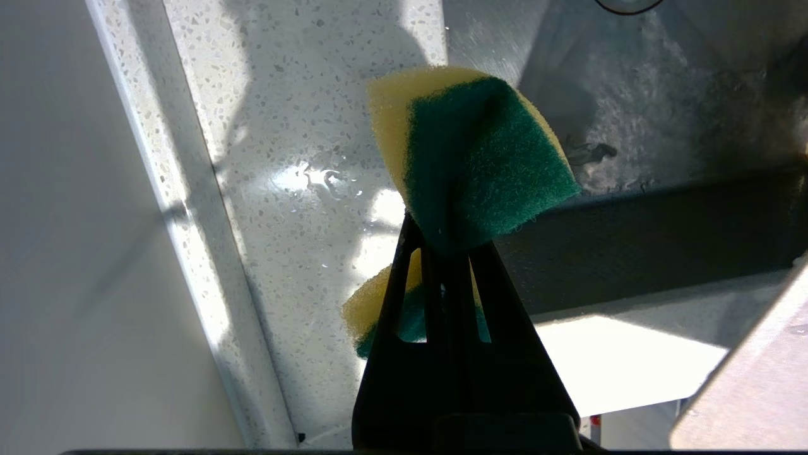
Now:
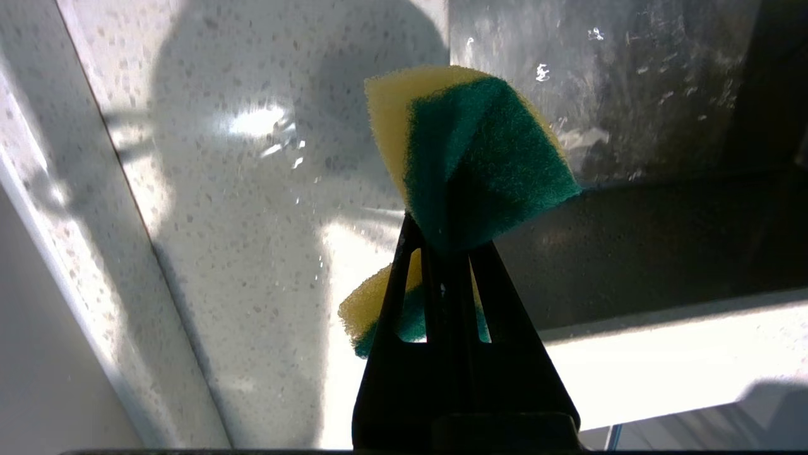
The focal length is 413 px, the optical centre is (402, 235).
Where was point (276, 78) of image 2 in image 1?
[323, 102]
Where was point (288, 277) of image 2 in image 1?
[334, 259]
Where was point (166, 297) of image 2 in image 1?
[242, 276]
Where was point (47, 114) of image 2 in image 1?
[175, 132]
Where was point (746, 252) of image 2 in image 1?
[756, 241]
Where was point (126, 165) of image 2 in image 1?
[218, 173]
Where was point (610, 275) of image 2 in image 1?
[622, 267]
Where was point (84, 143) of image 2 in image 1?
[194, 154]
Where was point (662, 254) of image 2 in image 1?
[673, 248]
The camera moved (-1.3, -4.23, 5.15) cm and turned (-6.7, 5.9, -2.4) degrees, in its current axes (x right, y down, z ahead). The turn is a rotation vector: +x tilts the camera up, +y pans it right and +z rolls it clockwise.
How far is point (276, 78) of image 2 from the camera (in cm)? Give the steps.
Same point in image 1: (323, 102)
Lens distortion: small
Corrected for the turn = (323, 102) rotated by (6.7, -5.9, 2.4) degrees = (280, 38)
Disparity in y = 38 - 78 = -40 px
Pixels from centre = 38 - 235 = -197 px
Depth = (focal length * move down - pixels from centre * move ahead) / disparity = (413 * (-4.23) - (-197) * 5.15) / (-40) = (-1746.99 - (-1014.55)) / (-40) = -732.44 / (-40) = 18.3 cm
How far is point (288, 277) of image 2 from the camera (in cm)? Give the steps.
Same point in image 1: (334, 259)
Lens distortion: small
Corrected for the turn = (334, 259) rotated by (6.7, -5.9, 2.4) degrees = (289, 207)
Disparity in y = 207 - 277 = -70 px
Pixels from centre = 207 - 235 = -28 px
Depth = (focal length * move down - pixels from centre * move ahead) / disparity = (413 * (-4.23) - (-28) * 5.15) / (-70) = (-1746.99 - (-144.2)) / (-70) = -1602.79 / (-70) = 22.9 cm
